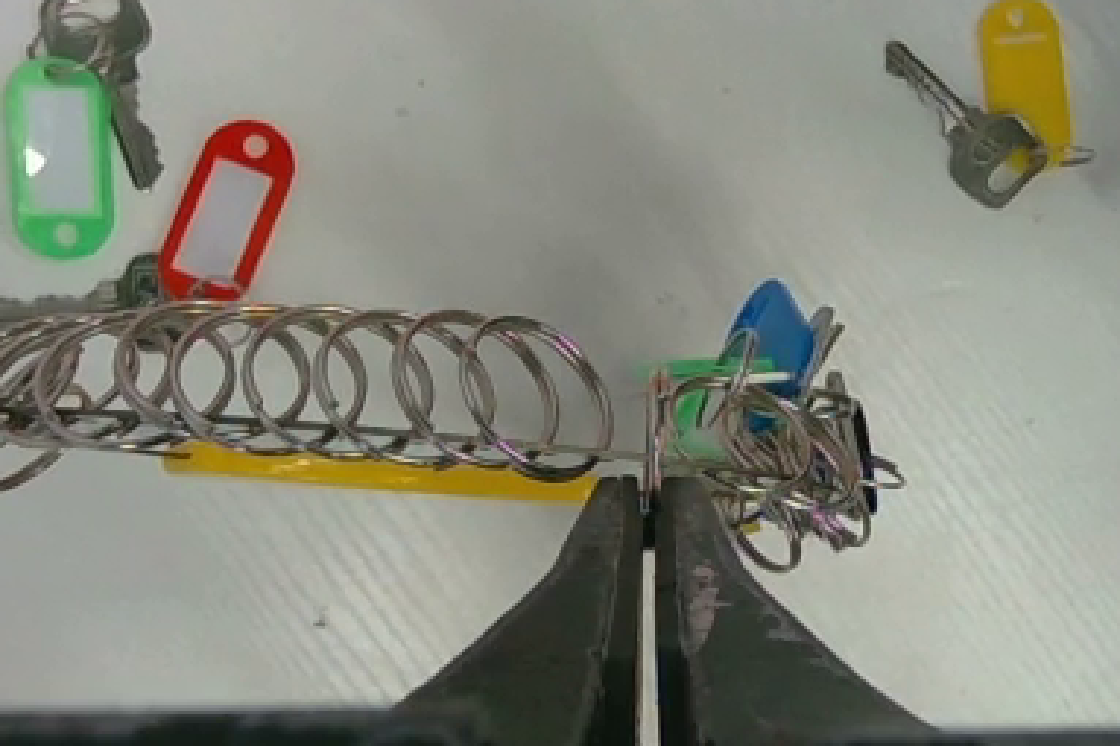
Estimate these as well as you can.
Input: A tool is carried from the green tag at 59,174 straight over to the yellow-tagged key at 1022,54. Does it head left or right in the picture?
Output: right
Input: Printed on a clear overhead transparency and flipped over, which side of the yellow-tagged key at 1022,54 would the green tag at 59,174 show up on, left or right?
Output: right
